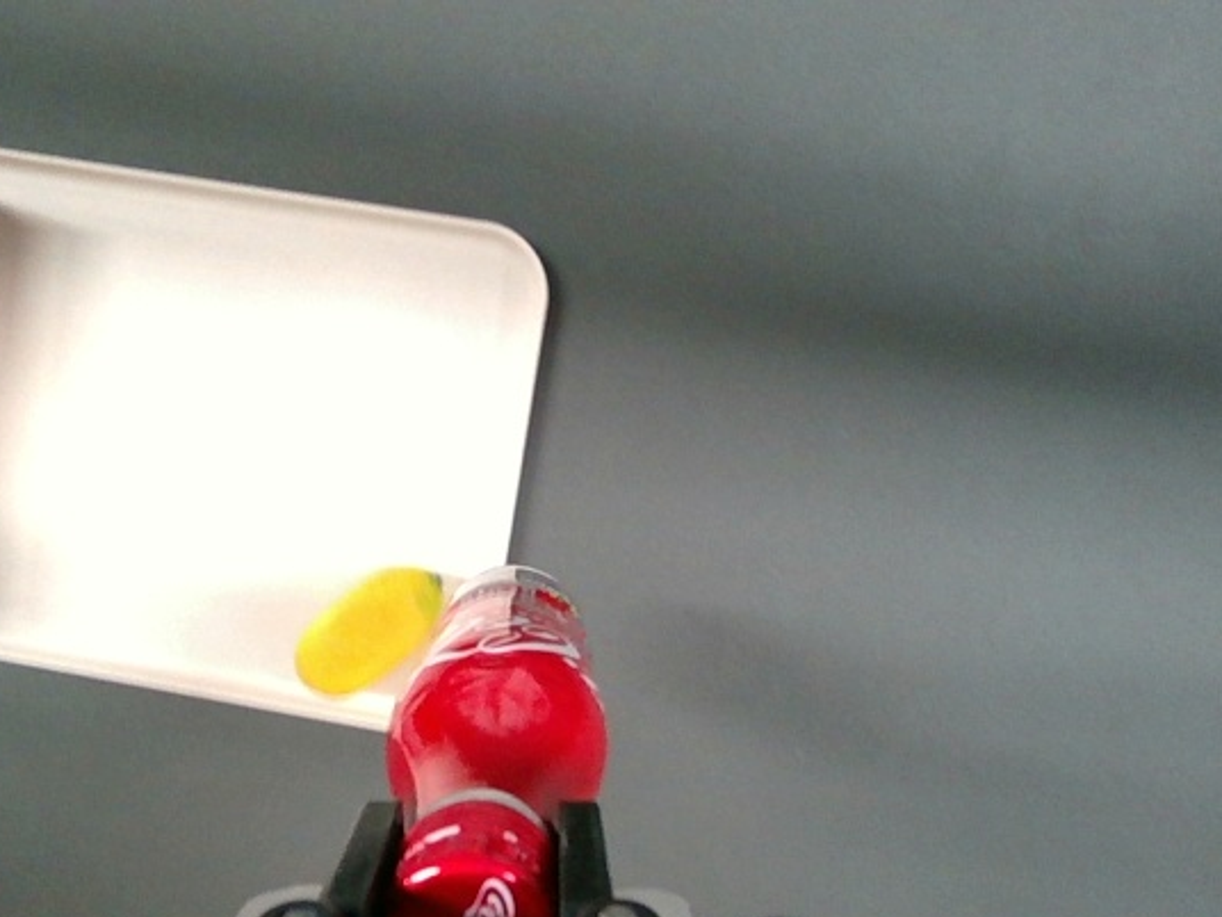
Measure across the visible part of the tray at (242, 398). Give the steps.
Actual span ≈ 26.6 cm
Edges: (132, 683), (208, 180)
Span in pixels = √((208 − 132)² + (683 − 180)²) = 509 px
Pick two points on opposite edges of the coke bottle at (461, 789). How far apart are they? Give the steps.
Actual span ≈ 4.1 cm
Edges: (390, 789), (595, 791)
Span in pixels = √((595 − 390)² + (791 − 789)²) = 205 px
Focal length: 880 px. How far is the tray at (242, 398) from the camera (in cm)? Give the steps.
Distance from the camera = focal length × actual span ÷ span in pixels = 880 × 26.6 ÷ 509 = 46.0 cm
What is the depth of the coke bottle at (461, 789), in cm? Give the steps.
Distance from the camera = focal length × actual span ÷ span in pixels = 880 × 4.1 ÷ 205 = 17.6 cm
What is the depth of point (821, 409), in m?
0.442
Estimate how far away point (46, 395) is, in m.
0.457
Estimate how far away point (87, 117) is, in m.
0.440
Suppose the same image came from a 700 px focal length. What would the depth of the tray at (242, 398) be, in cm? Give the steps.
Distance from the camera = focal length × actual span ÷ span in pixels = 700 × 26.6 ÷ 509 = 36.6 cm
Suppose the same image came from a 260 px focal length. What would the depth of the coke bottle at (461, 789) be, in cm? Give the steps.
Distance from the camera = focal length × actual span ÷ span in pixels = 260 × 4.1 ÷ 205 = 5.2 cm
